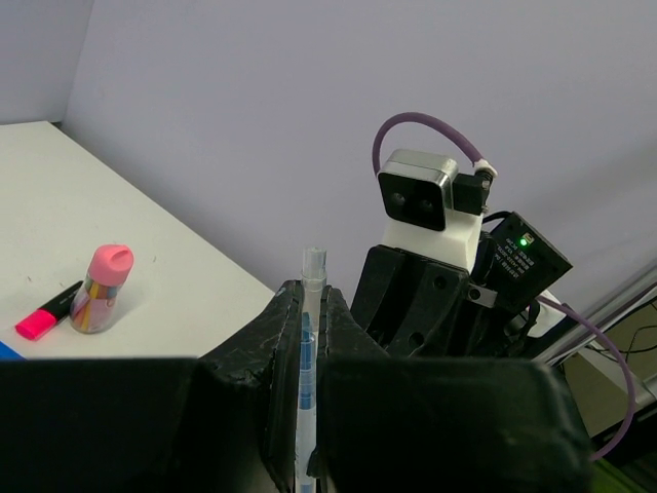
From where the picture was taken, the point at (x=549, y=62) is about 0.55 m away.
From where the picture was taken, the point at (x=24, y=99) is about 0.70 m away.
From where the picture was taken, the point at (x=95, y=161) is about 0.76 m away.
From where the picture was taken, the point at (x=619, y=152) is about 0.57 m away.
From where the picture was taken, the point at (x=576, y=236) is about 0.63 m away.
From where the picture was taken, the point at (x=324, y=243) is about 0.76 m away.
